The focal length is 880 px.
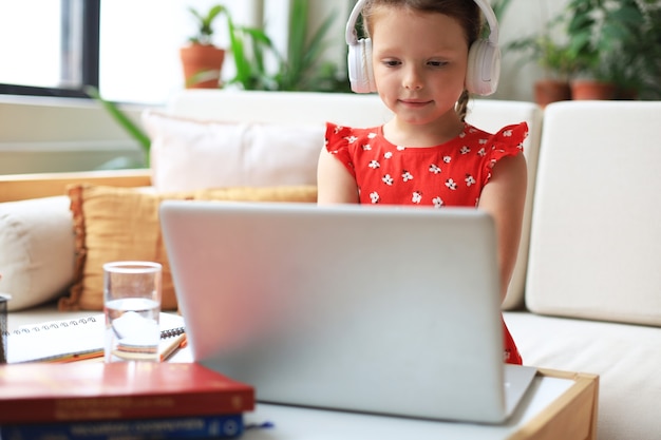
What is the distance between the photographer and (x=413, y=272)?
82 centimetres

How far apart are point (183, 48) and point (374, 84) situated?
76.0 inches

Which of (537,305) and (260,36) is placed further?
(260,36)

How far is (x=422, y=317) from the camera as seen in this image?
0.84m

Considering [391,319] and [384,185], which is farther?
[384,185]

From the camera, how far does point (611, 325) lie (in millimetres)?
2000

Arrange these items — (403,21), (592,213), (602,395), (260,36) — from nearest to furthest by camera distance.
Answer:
1. (403,21)
2. (602,395)
3. (592,213)
4. (260,36)

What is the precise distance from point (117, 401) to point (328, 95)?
1.75 meters

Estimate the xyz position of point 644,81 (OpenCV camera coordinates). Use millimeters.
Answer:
(1197, -527, 3336)

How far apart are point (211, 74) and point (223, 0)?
815mm

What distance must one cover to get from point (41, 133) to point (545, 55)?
1.93m

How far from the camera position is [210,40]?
3.28m

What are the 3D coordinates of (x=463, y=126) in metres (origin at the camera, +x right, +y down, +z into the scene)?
(0.21, -0.15, 1.41)

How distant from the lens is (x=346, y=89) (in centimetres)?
345

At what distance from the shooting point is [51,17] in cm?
323

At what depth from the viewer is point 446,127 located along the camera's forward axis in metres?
1.39

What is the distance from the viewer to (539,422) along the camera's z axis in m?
0.91

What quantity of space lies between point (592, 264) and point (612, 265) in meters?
0.04

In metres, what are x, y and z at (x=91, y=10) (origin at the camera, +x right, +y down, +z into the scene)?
(-0.91, -0.80, 3.34)

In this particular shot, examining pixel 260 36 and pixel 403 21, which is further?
pixel 260 36

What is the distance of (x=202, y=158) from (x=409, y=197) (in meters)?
1.07

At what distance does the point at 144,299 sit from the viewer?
1.09 meters

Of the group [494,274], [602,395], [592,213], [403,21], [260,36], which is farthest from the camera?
[260,36]
